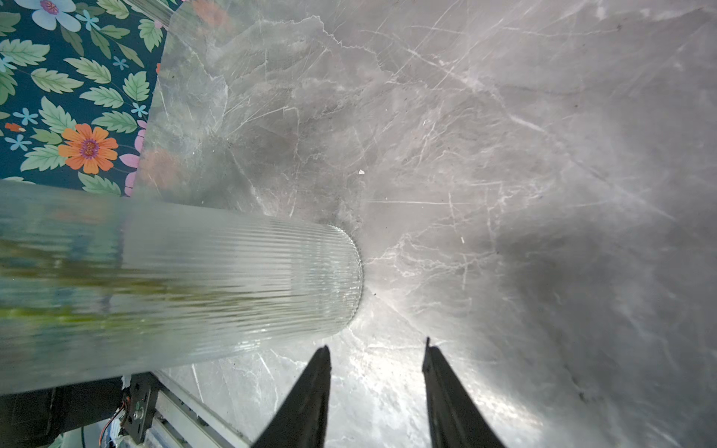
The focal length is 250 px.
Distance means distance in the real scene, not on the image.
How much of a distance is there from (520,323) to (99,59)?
0.948 metres

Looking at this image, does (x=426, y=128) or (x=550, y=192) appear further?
(x=426, y=128)

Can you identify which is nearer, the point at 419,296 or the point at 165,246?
the point at 165,246

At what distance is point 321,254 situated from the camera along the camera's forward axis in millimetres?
176

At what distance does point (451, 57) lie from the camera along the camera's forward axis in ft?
0.614

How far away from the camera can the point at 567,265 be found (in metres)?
0.130

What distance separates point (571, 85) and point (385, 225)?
0.138 metres

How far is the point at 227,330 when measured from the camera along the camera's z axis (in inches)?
5.06

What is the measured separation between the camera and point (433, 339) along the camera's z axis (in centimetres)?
16.0

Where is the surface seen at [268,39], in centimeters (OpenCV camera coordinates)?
(-14.5, -22.7, 34.2)

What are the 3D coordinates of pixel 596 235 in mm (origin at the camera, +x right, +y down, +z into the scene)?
(111, 9, 126)

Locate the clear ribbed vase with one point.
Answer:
[232, 283]

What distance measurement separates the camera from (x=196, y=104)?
0.450 meters

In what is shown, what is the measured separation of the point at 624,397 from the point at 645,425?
1.0cm

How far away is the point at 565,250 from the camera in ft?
0.431

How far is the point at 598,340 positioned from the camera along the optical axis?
0.119 m

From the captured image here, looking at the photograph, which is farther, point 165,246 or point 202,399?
point 202,399

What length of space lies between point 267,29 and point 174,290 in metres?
0.367
